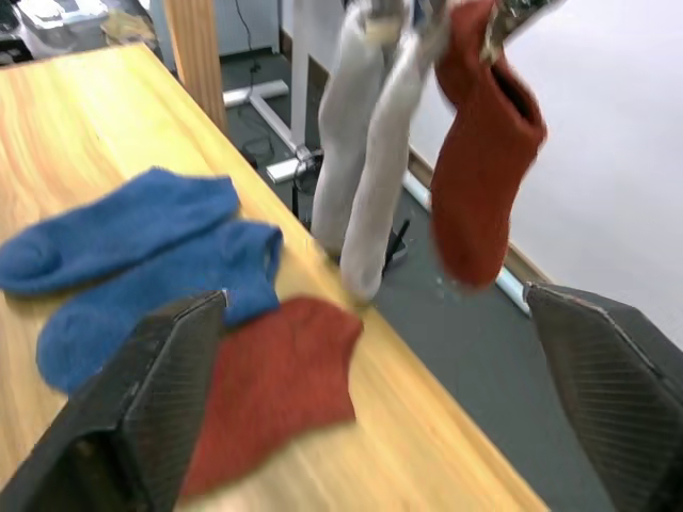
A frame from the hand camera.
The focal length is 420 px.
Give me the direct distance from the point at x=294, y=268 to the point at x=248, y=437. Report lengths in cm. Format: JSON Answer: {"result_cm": 12.9}
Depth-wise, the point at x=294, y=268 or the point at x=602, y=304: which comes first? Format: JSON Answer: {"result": "point at x=602, y=304"}
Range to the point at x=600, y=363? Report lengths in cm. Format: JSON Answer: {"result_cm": 7.3}
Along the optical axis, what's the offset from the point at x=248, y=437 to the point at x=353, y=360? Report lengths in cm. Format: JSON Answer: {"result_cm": 5.1}
